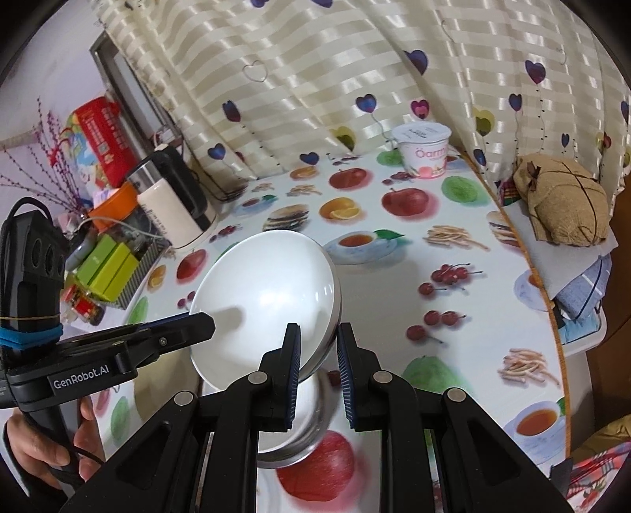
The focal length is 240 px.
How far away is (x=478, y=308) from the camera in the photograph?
0.223 metres

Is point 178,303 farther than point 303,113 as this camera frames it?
No

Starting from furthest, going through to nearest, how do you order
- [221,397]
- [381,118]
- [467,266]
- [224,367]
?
1. [381,118]
2. [467,266]
3. [224,367]
4. [221,397]

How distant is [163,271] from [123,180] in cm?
32.7

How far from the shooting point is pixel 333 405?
0.216 metres

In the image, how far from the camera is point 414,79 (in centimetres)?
37.4

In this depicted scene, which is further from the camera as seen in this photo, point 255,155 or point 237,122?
point 255,155

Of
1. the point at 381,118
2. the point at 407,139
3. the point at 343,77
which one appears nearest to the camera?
the point at 407,139

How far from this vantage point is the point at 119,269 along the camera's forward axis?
489mm

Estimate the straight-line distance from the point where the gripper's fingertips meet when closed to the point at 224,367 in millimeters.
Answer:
72

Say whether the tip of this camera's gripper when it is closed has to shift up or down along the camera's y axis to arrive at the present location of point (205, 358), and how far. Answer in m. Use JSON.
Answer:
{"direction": "down", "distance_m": 0.025}

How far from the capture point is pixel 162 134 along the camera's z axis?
0.562 metres

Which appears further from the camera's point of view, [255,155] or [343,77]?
[255,155]

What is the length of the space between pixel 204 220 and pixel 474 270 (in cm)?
53.1

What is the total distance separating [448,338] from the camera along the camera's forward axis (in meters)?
0.218

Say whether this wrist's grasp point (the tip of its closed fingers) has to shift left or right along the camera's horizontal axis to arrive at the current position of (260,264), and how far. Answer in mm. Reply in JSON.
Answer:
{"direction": "left", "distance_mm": 42}

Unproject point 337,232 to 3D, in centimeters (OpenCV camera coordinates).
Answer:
(3.5, -5.7, 38.3)

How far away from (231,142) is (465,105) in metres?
0.555

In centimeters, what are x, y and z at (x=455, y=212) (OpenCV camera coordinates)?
(21.8, -8.7, 32.6)

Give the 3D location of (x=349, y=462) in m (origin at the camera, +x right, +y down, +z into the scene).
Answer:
(0.032, 0.182, 0.172)

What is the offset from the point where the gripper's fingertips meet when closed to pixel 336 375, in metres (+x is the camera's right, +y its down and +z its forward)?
(0.022, 0.076, 0.107)

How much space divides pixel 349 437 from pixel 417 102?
23.94 inches

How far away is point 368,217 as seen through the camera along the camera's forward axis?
0.384 metres

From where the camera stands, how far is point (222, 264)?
0.177 meters

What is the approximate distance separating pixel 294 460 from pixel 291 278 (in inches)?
6.15

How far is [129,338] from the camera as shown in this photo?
0.096 meters

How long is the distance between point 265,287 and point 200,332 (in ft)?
0.202
